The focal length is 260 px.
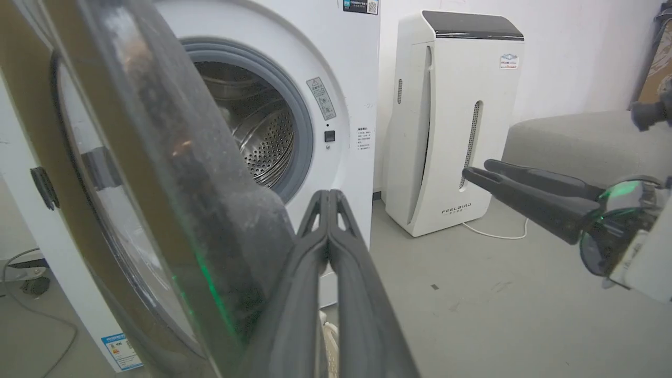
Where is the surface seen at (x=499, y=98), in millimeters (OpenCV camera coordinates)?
(553, -276, 826)

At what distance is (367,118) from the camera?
504mm

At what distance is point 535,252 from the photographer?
87.4 centimetres

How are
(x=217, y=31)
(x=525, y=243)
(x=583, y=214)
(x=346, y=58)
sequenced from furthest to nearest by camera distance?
(x=525, y=243), (x=346, y=58), (x=217, y=31), (x=583, y=214)

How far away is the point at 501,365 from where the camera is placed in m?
0.549

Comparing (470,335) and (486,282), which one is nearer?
(470,335)

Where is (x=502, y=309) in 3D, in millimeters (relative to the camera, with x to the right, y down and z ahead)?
(468, 349, 681)

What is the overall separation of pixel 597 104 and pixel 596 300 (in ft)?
4.898

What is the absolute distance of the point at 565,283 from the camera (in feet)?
2.434

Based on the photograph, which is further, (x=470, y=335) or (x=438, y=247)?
(x=438, y=247)

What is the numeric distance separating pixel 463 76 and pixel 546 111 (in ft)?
3.445

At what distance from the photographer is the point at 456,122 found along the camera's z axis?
798mm

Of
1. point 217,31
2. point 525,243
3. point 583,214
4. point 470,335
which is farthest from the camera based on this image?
point 525,243

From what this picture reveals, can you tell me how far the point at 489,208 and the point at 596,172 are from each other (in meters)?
0.392

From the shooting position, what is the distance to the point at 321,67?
0.453 meters

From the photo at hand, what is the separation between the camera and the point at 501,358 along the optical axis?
22.14 inches

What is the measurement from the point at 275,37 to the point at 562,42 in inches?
63.09

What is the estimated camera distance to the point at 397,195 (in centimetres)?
101.1

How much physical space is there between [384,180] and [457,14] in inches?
26.89

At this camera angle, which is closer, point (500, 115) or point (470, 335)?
point (470, 335)

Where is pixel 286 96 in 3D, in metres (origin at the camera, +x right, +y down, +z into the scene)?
(-0.079, -0.150, 0.449)

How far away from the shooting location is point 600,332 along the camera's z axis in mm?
595

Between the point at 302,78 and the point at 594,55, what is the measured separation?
1.860 meters
